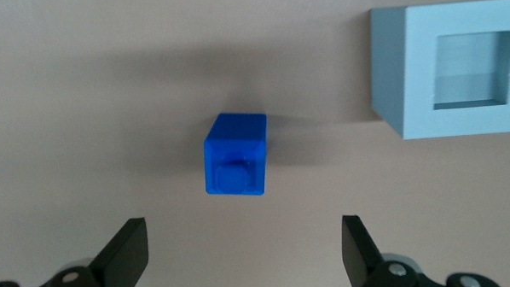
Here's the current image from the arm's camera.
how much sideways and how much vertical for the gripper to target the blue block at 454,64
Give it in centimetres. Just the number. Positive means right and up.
(13.8, 6.9)
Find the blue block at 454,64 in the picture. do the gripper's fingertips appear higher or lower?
lower
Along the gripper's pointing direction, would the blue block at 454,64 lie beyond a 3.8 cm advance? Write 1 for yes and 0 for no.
1
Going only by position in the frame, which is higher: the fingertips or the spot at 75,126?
the spot at 75,126
